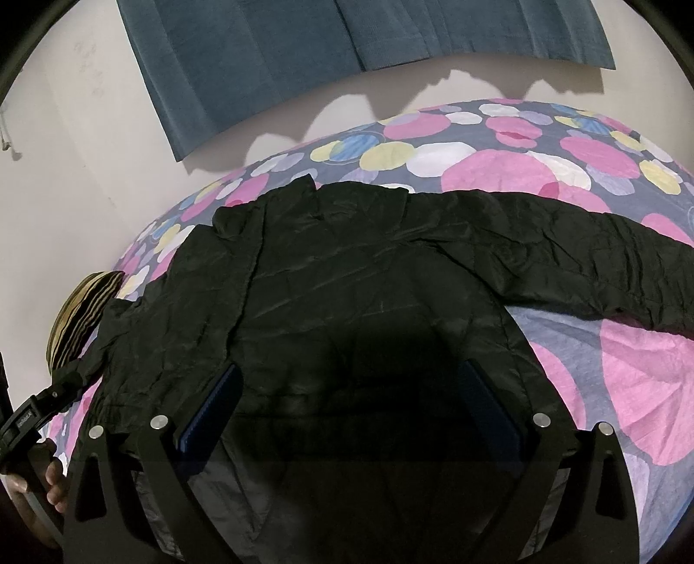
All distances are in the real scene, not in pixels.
**Question:** What is the direct line distance between the spot at (416, 98) and the spot at (516, 195)?
**Answer:** 0.57 meters

**Question:** Depth of the spot at (159, 222) from the viewer?
**Answer:** 0.73 meters

**Question:** Please compare the spot at (158, 221) and the spot at (516, 195) and say which is nearer to the camera.
**Answer:** The spot at (516, 195)

**Question:** Ranking the spot at (211, 277) and the spot at (416, 98) by distance from the camera, which comes out farther?
**Answer:** The spot at (416, 98)

**Question:** depth from camera for the spot at (247, 182)
**Answer:** 0.58 meters

